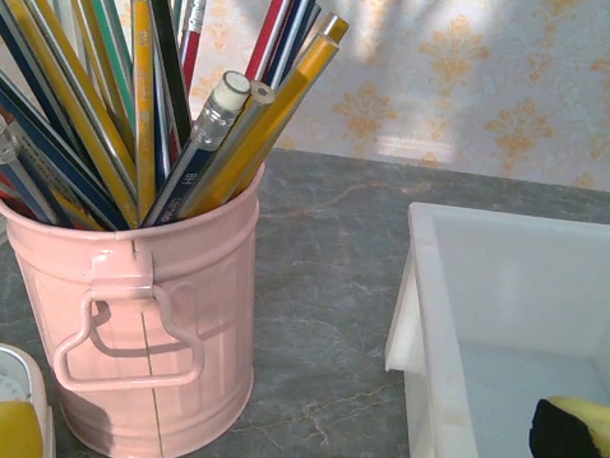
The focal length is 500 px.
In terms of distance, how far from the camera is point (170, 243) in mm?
152

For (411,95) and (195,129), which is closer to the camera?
(195,129)

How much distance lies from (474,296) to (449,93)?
26.2cm

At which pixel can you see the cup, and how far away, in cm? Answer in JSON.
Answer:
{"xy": [141, 342], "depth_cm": 16.8}

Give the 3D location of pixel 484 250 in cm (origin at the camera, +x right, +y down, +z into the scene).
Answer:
(8.5, 1.0, 24.5)

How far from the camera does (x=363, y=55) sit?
18.04 inches

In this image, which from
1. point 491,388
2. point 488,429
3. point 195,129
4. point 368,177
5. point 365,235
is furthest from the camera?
point 368,177

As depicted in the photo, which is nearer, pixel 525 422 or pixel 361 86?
pixel 525 422

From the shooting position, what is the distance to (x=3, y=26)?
162 millimetres

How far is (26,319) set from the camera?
26.7 centimetres

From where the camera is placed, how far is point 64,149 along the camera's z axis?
16.9cm

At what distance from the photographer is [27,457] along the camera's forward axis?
88mm

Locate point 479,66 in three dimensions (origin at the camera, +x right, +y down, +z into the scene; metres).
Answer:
(0.151, -0.141, 0.449)

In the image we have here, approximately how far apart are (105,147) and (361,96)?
335mm

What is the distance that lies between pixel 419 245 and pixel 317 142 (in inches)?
12.07

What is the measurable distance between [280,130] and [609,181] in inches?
17.35

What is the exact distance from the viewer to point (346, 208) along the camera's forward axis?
0.397 m

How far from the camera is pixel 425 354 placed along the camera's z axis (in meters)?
0.164
